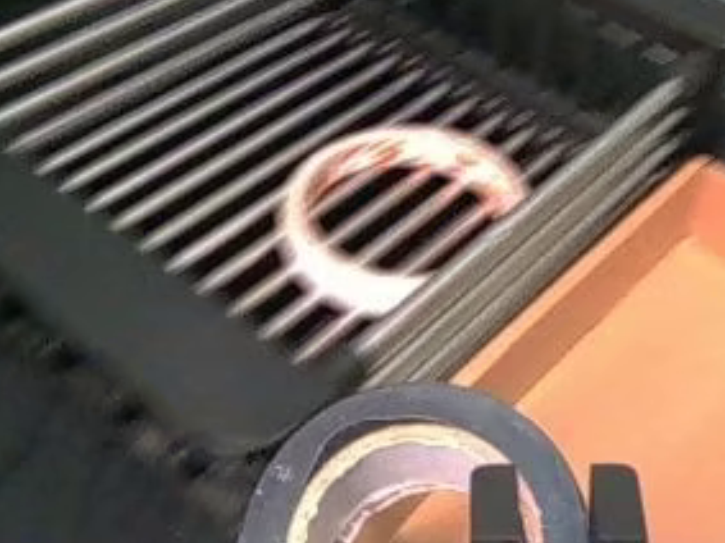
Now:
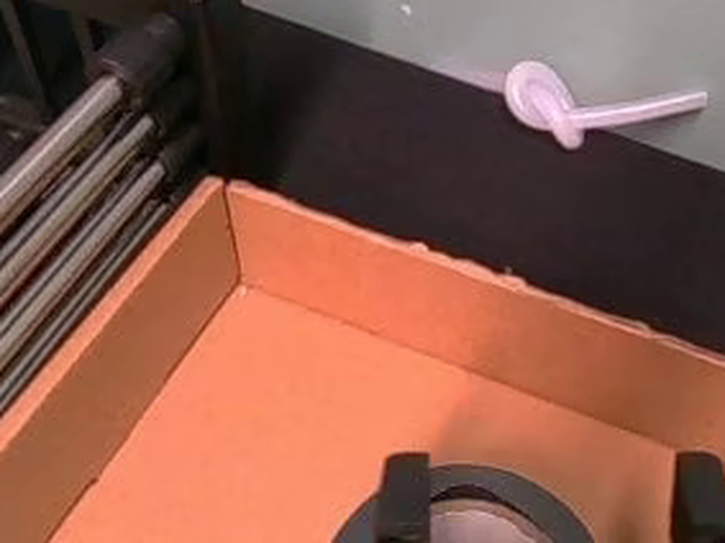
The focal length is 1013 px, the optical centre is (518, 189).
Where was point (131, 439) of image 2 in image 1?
[614, 312]
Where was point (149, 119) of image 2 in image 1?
[685, 109]
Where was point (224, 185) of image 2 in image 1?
[707, 164]
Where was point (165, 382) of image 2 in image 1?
[634, 286]
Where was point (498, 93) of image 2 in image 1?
out of view
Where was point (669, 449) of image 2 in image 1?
out of view
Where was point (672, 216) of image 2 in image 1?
out of view
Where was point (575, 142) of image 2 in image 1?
out of view
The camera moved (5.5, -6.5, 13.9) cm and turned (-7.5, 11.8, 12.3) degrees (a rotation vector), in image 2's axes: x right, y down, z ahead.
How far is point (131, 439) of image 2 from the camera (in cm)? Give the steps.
Same point in image 1: (614, 312)
Lens distortion: small
Without the rotation = (614, 312) rotated by (7.5, -11.8, -12.3) degrees = (416, 179)
Shift in x = 416 − 131 = 285 px
Pixels from centre = 416 − 518 = -102 px
Depth = (focal length × move right − pixels from centre × move ahead) / shift = (1013 × 5.5 − (-102) × 13.9) / 285 = (5571.5 − (-1417.8)) / 285 = 6989.3 / 285 = 24.5 cm
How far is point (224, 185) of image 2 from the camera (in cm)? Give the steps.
Same point in image 1: (707, 164)
Lens distortion: small
Without the rotation = (707, 164) rotated by (7.5, -11.8, -12.3) degrees = (475, 15)
Shift in x = 475 − 224 = 251 px
Pixels from centre = 475 − 518 = -43 px
Depth = (focal length × move right − pixels from centre × move ahead) / shift = (1013 × 5.5 − (-43) × 13.9) / 251 = (5571.5 − (-597.7)) / 251 = 6169.2 / 251 = 24.6 cm
